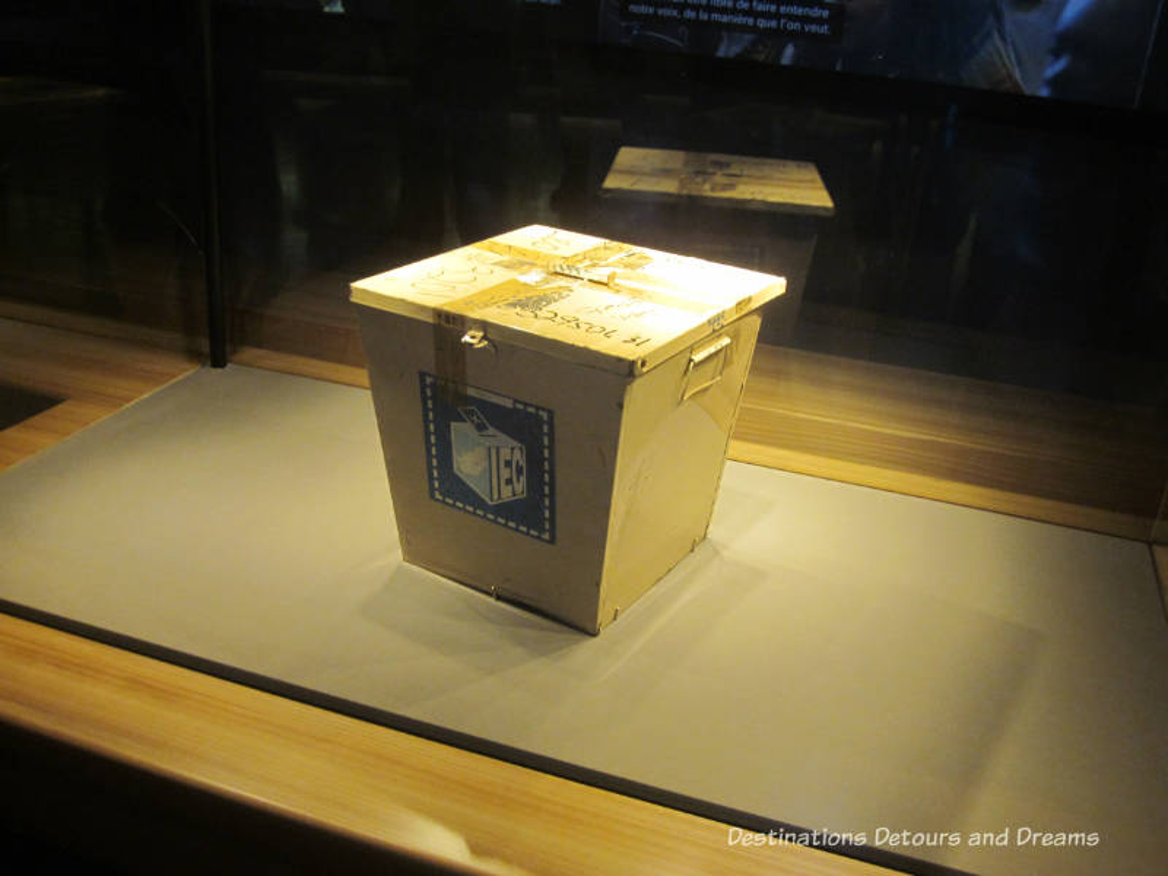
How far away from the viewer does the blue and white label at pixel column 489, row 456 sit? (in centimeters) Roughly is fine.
196 cm
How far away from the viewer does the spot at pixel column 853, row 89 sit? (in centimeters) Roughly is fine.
234 cm
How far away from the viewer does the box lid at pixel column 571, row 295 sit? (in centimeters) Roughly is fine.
197 cm
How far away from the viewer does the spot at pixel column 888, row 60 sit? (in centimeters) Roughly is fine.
230 cm
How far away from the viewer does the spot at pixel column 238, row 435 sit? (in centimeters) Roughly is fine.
253 cm
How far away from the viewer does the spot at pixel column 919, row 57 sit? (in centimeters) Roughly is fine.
229 cm
